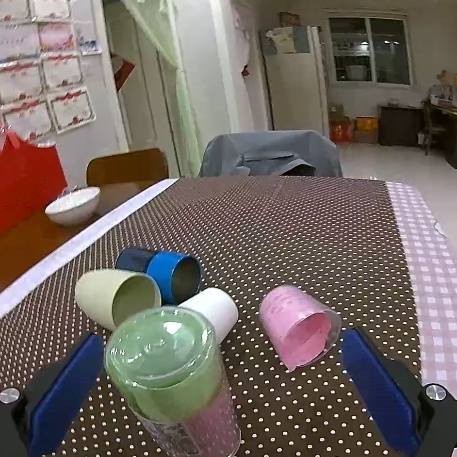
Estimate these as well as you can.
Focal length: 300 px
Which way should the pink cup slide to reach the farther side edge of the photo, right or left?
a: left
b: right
a
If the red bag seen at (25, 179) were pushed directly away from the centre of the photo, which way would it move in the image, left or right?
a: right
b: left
b
